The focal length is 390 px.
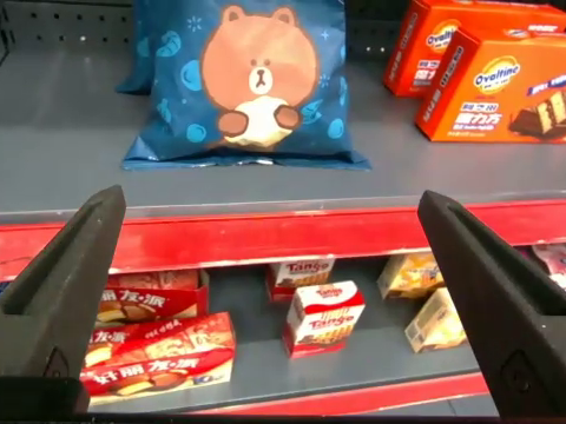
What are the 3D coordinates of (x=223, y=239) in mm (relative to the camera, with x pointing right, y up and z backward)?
(-45, -20, -284)

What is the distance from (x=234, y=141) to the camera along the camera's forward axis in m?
0.291

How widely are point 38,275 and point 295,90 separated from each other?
23.6cm

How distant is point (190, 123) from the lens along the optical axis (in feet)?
0.914

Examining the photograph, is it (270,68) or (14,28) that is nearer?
(270,68)

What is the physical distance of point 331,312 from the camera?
0.586 metres

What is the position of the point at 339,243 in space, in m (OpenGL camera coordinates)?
(0.043, -0.025, -0.311)

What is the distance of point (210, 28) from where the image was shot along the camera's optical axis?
25.8 centimetres

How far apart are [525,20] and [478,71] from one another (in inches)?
5.89

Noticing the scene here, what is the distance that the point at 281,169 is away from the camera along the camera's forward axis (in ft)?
1.074

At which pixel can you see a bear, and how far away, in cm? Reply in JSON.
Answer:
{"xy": [238, 81], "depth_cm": 27.2}

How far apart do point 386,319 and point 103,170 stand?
60.5 centimetres

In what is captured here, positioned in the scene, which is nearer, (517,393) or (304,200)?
(517,393)

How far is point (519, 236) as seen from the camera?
0.366 metres

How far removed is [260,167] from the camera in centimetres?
32.3

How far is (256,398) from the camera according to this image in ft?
1.967

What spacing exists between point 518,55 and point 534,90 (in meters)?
0.047

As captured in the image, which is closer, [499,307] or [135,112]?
[499,307]
